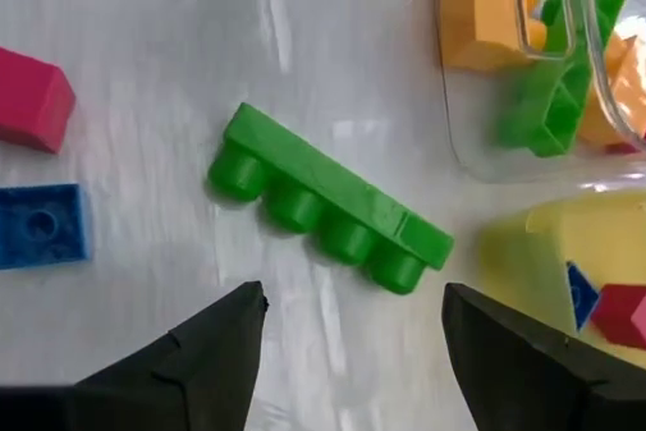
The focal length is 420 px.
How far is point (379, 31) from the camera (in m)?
0.250
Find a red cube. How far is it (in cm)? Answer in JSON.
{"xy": [12, 94], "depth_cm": 15.8}
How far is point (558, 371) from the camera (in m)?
0.066
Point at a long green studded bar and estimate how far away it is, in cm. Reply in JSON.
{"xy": [329, 200], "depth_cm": 19.7}
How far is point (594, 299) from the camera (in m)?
0.257
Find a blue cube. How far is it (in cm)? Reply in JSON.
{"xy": [35, 227], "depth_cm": 16.6}
